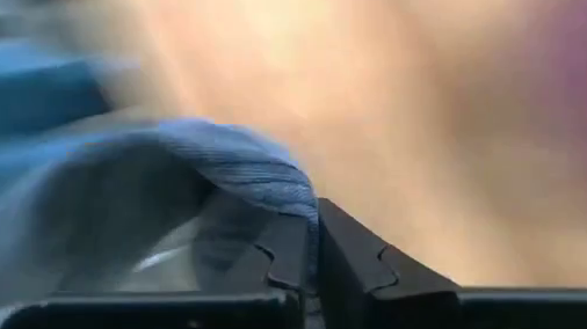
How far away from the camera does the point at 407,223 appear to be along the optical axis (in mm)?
223

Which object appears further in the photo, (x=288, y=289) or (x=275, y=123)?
(x=275, y=123)

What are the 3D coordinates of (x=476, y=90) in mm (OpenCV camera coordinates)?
(90, -37, 188)

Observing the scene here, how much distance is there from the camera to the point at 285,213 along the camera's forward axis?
9.2 cm

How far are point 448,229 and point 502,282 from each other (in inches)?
1.53

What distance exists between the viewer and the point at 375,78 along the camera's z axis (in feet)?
0.678

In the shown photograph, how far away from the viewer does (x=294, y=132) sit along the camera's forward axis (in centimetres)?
23.6

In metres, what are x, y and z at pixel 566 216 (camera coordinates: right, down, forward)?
(0.133, 0.025, 0.188)

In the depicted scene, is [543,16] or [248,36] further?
[248,36]

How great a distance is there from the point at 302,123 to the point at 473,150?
9.6 cm

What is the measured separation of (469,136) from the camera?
0.196 meters

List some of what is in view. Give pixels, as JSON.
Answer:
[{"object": "blue fabric", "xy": [237, 175]}]

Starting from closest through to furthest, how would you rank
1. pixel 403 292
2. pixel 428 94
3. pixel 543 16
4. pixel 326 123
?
pixel 403 292 < pixel 543 16 < pixel 428 94 < pixel 326 123

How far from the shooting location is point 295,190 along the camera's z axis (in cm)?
10.0

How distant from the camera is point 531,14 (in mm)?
170

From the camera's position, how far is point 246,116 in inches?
9.69

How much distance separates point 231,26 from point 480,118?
0.505ft

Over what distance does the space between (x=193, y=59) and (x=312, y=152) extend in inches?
4.12
